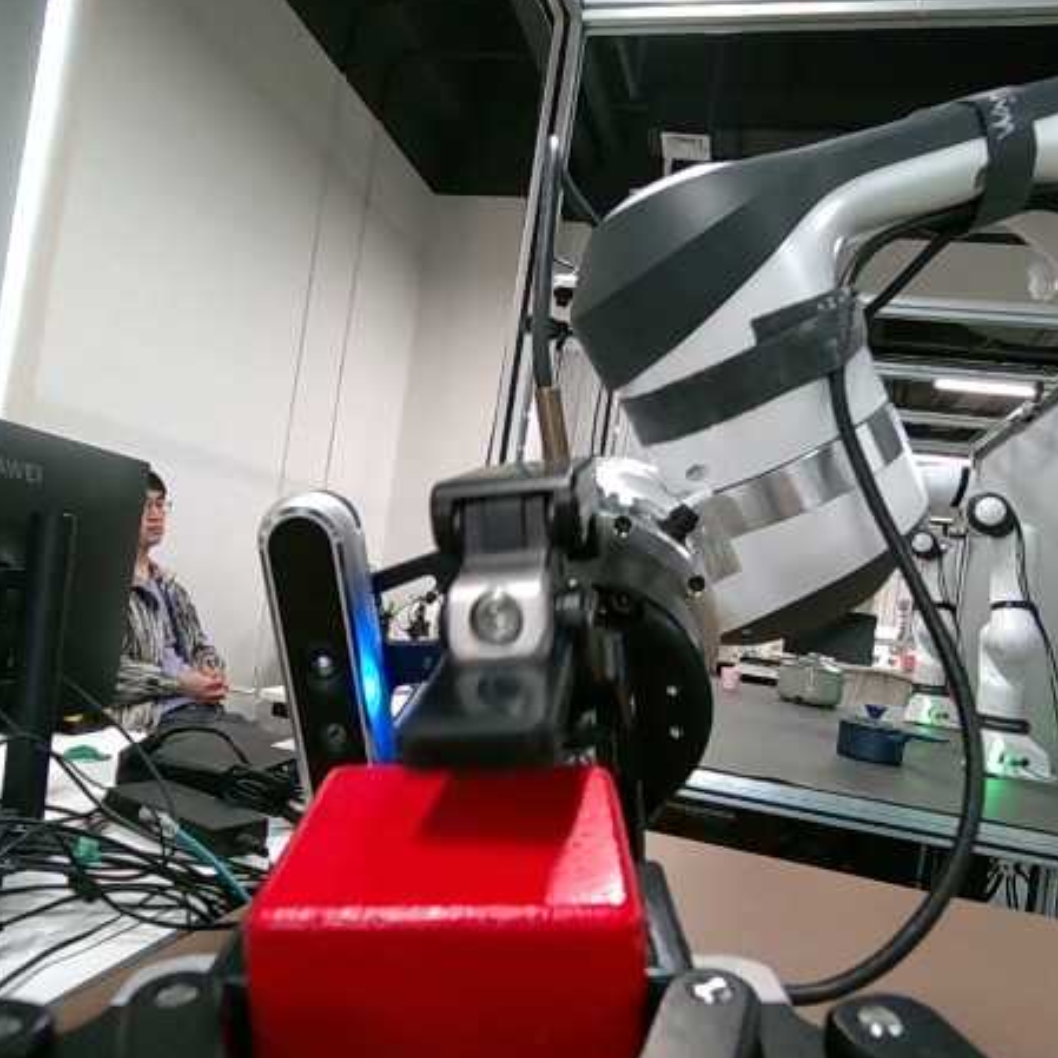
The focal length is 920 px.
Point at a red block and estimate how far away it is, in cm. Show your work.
Location: (446, 943)
Edge pixels: (246, 942), (644, 942)
Size in the image = 644 - 246 = 398 px
Actual size: about 4.6 cm
Depth = focal length * actual size / size in the image = 920 * 4.6 / 398 = 10.6 cm
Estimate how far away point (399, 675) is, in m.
0.246
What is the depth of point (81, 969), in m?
0.676
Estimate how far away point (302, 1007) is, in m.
0.107
